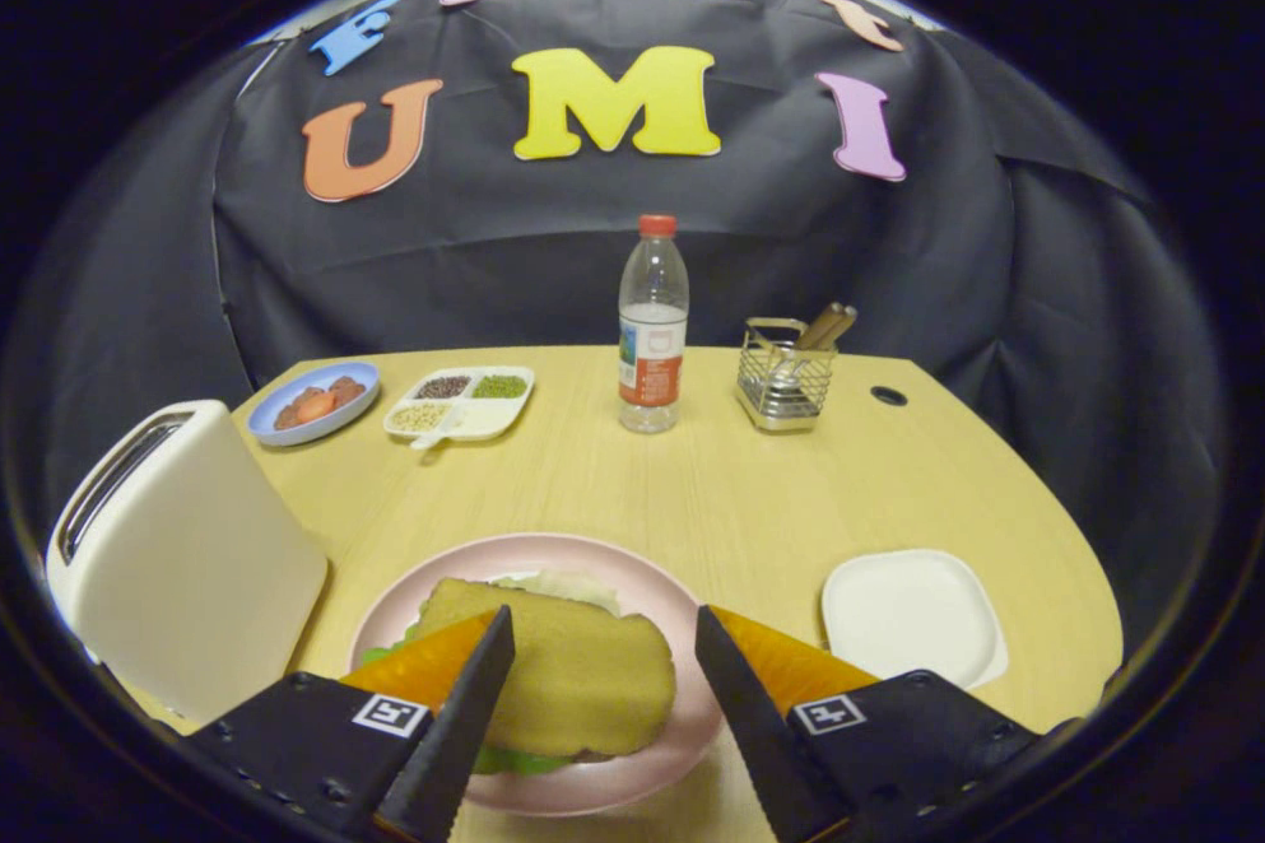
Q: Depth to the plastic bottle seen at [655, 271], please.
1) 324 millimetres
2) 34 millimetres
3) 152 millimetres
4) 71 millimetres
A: 1
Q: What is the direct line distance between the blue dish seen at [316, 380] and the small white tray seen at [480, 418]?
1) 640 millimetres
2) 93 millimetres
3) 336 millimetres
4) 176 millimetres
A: 3
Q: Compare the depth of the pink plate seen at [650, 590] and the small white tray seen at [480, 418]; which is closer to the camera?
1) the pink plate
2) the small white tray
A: 1
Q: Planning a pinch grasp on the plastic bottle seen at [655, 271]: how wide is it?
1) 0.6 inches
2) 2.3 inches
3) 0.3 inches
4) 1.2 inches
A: 2
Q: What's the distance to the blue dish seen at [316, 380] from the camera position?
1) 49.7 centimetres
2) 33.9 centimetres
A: 1
